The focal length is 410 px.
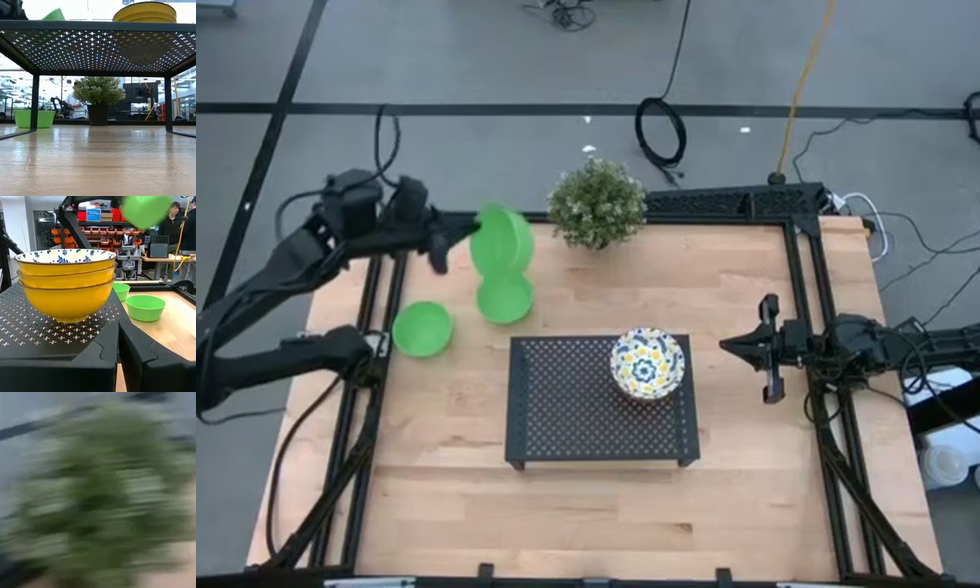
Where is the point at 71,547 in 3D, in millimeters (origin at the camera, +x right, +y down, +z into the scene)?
(-19, 45, 327)

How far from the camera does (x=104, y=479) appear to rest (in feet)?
1.062

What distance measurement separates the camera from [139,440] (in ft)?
1.137

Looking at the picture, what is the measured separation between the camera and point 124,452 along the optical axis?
339 millimetres

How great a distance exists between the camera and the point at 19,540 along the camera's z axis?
1.139 feet

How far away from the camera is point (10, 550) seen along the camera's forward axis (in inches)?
13.90

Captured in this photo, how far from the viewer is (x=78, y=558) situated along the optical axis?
0.330 metres

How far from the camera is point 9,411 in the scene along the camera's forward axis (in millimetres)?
2313

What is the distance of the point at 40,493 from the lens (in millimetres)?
340

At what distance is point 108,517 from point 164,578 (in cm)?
23.7

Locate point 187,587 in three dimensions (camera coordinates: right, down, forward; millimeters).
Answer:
(117, 127, 521)

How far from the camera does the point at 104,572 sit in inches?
13.07

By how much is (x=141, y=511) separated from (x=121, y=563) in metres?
0.048

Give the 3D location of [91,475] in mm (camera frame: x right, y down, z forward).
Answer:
(-4, -11, 333)
